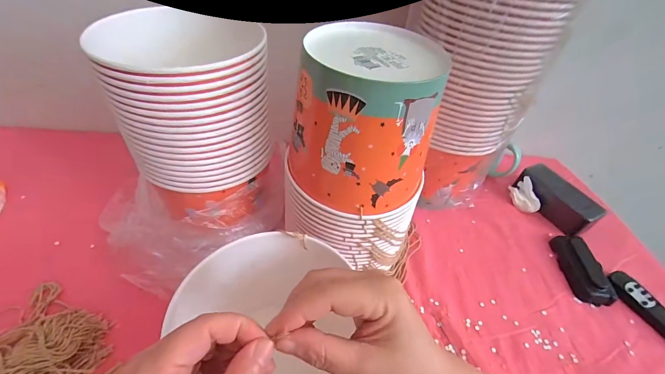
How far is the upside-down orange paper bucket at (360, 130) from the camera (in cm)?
31.3
